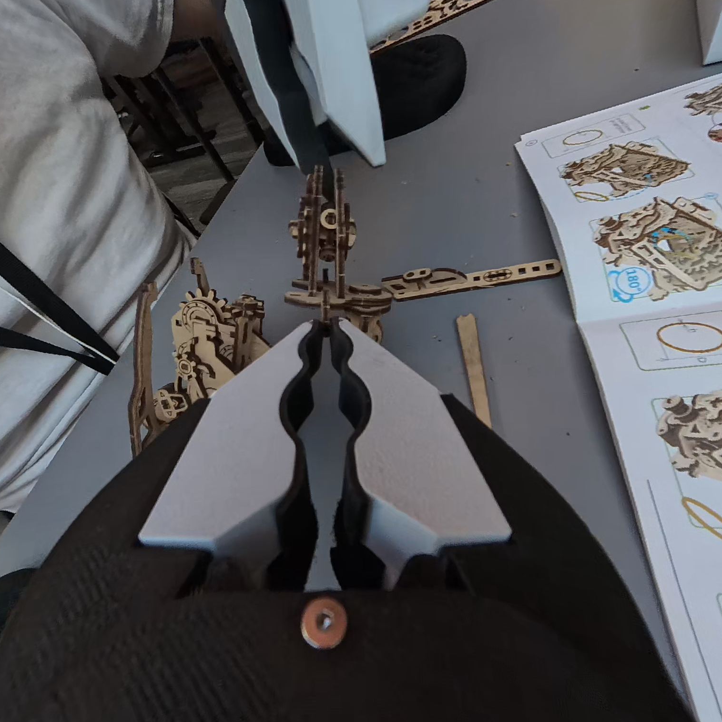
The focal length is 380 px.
1. What's the z-distance of the surface at (393, 136) from the camera in centimetres? A rough figure will do. Digits only.
31
2. What's the z-distance of the surface at (130, 27) from the camera in centimetres? A rough figure will do. Digits only.
31
3. What's the z-distance of the surface at (3, 707) from the camera in centimetres? A rough figure will do. Digits only.
4
4. What's the z-distance of the surface at (379, 122) from the camera in centimetres? A rough figure will do. Digits only.
14
5. What's the z-distance of the surface at (185, 330) from the camera in centimetres? A rough figure will do. Digits only.
18
